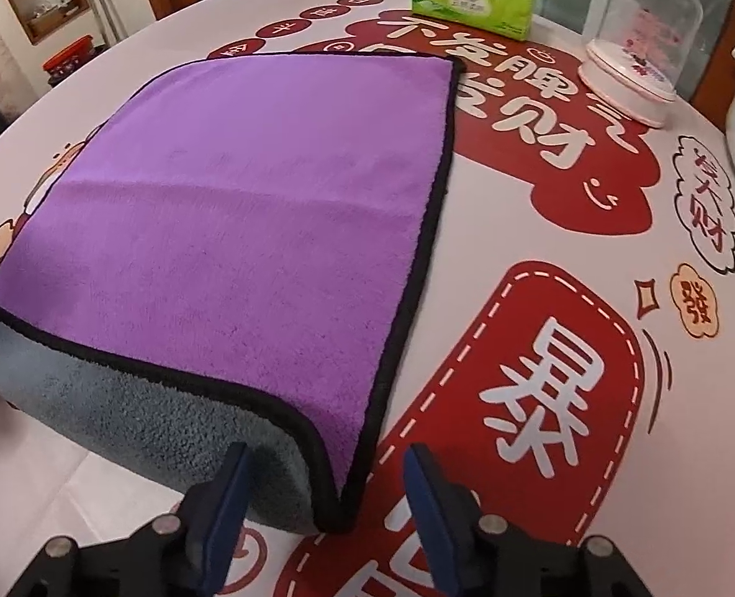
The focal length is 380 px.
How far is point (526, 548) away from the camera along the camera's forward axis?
62 mm

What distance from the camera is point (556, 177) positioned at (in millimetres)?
215

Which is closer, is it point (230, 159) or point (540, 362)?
point (540, 362)

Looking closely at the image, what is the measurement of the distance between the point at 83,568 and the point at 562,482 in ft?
0.548

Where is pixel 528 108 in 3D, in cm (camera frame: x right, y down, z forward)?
(12.9, -15.3, 25.5)

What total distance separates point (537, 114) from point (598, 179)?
0.073 meters

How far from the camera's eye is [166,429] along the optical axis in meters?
0.120

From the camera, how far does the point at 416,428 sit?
0.142 m

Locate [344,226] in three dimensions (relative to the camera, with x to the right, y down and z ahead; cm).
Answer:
(-1.1, -3.6, 18.4)

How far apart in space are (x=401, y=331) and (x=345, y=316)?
2.4 cm

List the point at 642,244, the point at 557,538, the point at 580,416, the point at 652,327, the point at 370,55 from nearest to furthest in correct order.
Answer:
the point at 557,538 → the point at 580,416 → the point at 652,327 → the point at 642,244 → the point at 370,55

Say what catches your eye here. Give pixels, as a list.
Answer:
- glass dome (644, 36)

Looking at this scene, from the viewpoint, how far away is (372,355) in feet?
0.503

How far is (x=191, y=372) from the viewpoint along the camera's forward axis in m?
0.139

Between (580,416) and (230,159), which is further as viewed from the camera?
(230,159)

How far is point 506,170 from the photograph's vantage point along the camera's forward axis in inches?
8.45

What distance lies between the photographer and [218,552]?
6.7 centimetres

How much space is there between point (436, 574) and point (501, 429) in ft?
0.266
